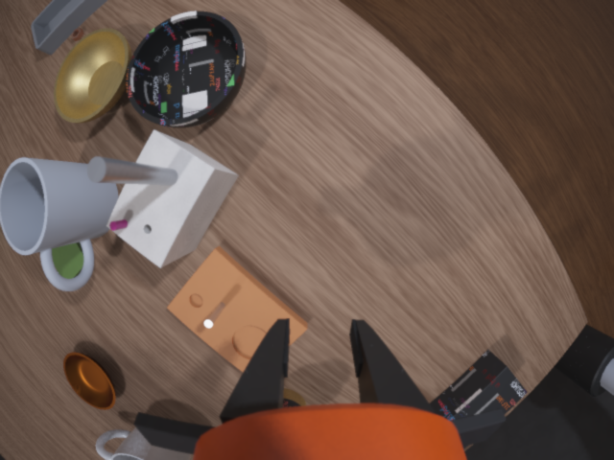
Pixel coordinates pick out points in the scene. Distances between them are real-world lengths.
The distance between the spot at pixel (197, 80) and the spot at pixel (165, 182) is 11.4 cm.
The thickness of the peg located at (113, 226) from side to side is 0.6 cm.
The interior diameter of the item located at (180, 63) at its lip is 8.8 cm.
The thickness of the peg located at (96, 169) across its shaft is 1.0 cm.
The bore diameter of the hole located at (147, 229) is 0.6 cm.
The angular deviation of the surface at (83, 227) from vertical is 0°.
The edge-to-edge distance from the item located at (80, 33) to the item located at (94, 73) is 4.5 cm.
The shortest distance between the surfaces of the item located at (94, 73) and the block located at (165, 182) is 7.1 cm.
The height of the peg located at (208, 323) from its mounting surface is 3.6 cm.
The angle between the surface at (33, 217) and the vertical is 0°.
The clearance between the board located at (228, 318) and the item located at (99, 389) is 11.7 cm.
